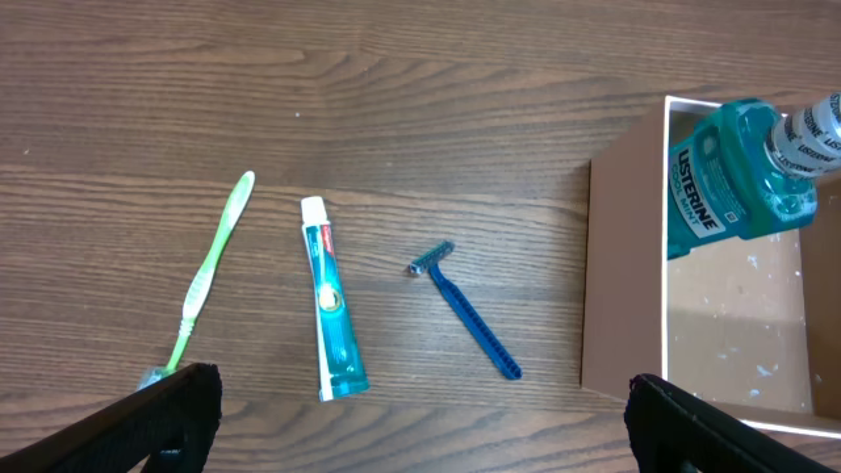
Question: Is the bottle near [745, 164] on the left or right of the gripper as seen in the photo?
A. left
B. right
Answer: B

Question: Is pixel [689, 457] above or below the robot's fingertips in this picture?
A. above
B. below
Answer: B

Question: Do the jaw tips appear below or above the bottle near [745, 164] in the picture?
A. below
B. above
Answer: A

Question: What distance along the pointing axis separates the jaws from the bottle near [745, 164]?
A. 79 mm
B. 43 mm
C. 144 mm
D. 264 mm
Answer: C

